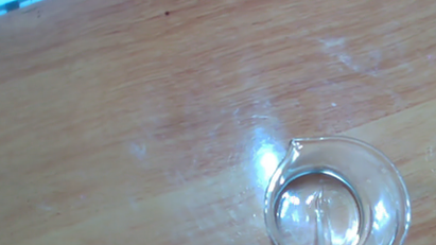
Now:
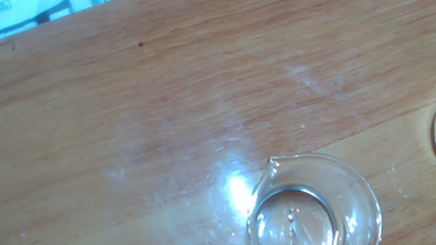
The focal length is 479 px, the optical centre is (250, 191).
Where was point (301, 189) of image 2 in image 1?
[327, 172]
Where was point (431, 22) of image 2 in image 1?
out of view
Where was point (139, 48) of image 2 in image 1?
[165, 17]
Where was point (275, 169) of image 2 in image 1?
[297, 151]
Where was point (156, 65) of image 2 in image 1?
[182, 35]
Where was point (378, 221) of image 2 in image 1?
[406, 210]
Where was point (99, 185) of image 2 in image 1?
[120, 159]
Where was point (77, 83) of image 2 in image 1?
[102, 53]
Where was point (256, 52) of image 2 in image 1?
[287, 24]
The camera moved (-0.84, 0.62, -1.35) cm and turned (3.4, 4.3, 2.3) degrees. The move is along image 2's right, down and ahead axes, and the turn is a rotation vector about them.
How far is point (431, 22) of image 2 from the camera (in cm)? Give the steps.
Same point in image 1: out of view, so can't triangulate
Estimated depth ~ 36.6 cm
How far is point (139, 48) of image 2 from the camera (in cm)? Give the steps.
Same point in image 1: (165, 17)
Lens distortion: small
With the camera's turn undone = (165, 17) rotated by (-3.4, -4.3, -2.3) degrees = (123, 50)
Disparity in x = 123 - 139 = -16 px
Pixels from centre = 123 - 250 = -127 px
Depth = (focal length * move right - pixels from centre * move ahead) / disparity = (479 * (-0.84) - (-127) * (-1.35)) / (-16) = (-402.36 - 171.45) / (-16) = -573.81 / (-16) = 35.9 cm
